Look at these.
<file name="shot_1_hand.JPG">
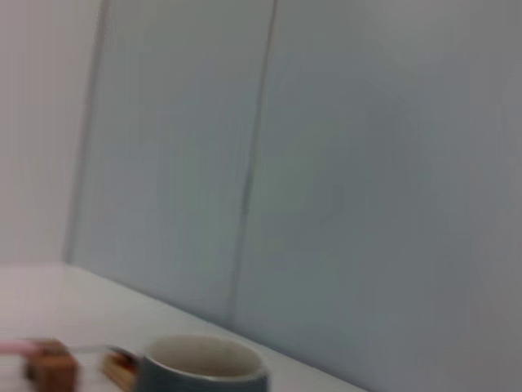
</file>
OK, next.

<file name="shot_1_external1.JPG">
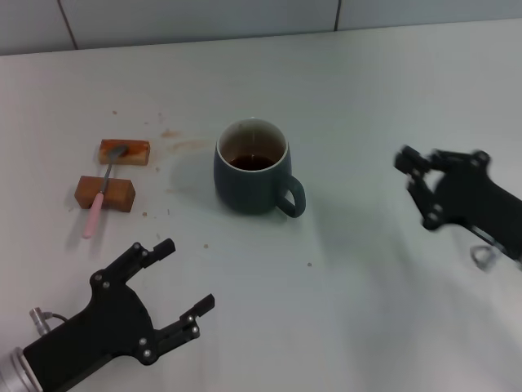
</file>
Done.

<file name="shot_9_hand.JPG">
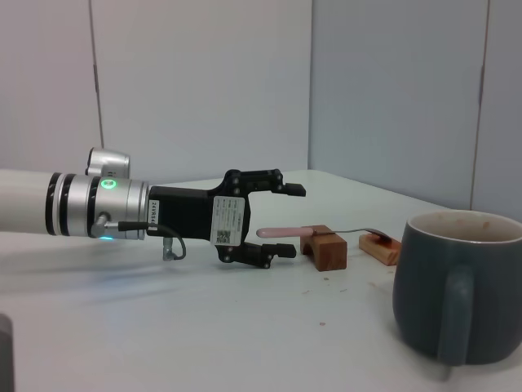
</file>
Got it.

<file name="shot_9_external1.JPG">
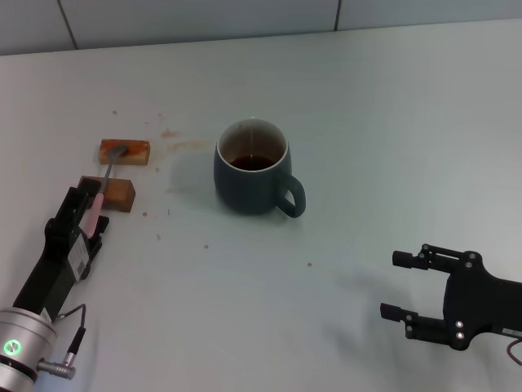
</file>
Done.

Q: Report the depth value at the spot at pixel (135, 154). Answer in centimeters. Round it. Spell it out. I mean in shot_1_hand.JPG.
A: eighty-four centimetres
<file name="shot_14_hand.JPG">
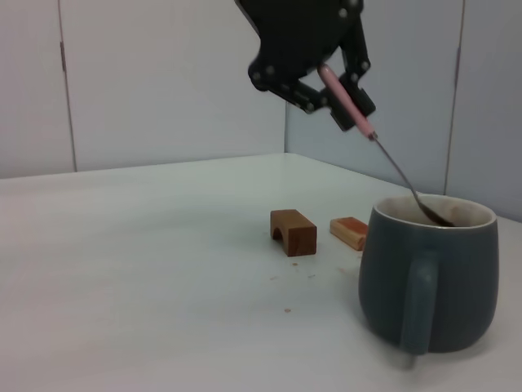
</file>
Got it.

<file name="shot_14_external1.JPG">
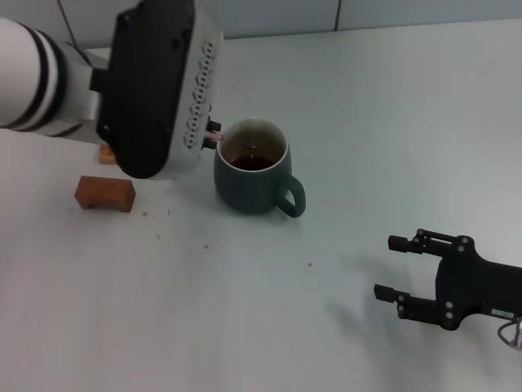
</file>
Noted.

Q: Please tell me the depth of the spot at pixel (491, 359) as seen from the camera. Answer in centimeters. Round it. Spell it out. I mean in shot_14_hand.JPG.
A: thirty-three centimetres
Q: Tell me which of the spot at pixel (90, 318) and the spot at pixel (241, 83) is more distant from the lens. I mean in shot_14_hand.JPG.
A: the spot at pixel (241, 83)
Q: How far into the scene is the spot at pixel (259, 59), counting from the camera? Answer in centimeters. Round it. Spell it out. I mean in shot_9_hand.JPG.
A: ninety-four centimetres
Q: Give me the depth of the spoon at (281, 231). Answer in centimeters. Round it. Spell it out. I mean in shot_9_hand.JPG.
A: fifty-one centimetres
